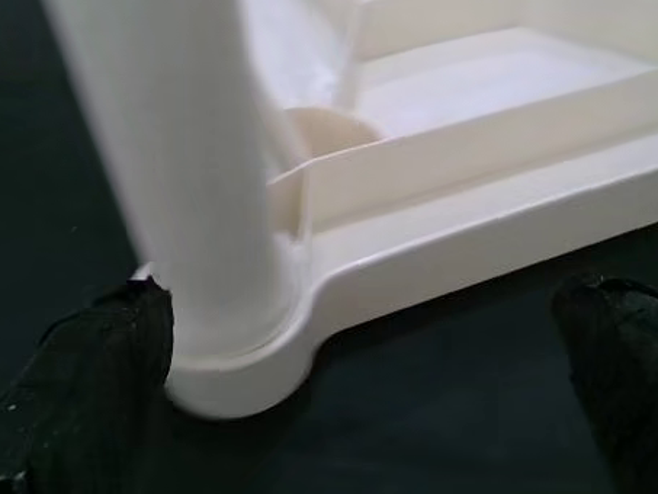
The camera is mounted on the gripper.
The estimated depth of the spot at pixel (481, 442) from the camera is 6 inches.
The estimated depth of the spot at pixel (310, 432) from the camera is 6 inches.
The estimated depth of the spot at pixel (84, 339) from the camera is 3 inches.
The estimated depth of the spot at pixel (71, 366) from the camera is 3 inches.
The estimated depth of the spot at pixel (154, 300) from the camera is 4 inches.
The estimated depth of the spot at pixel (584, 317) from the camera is 4 inches.
